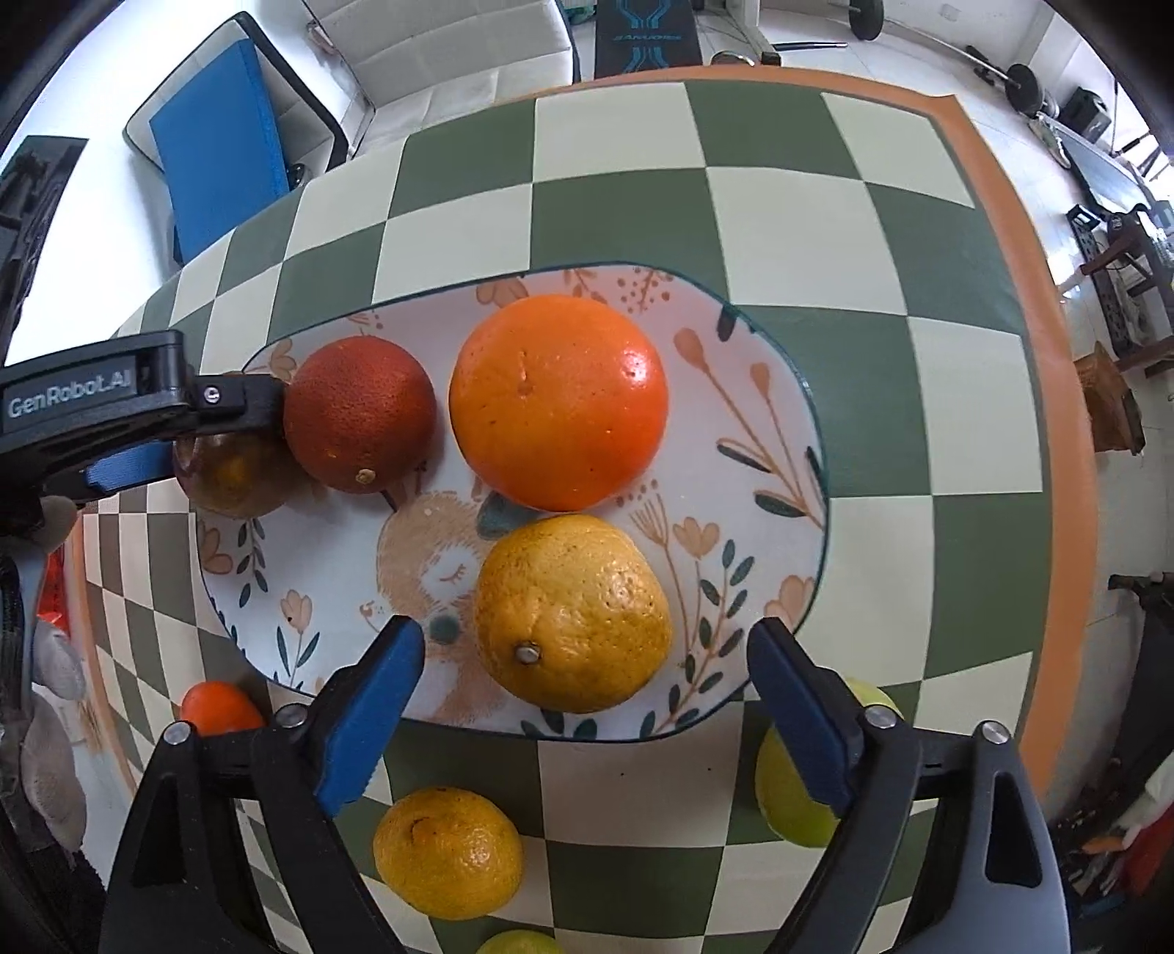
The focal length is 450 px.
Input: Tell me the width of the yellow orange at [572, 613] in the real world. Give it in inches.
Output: 2 inches
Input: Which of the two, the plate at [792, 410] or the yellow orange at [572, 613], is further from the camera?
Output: The plate
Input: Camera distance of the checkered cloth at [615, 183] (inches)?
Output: 6 inches
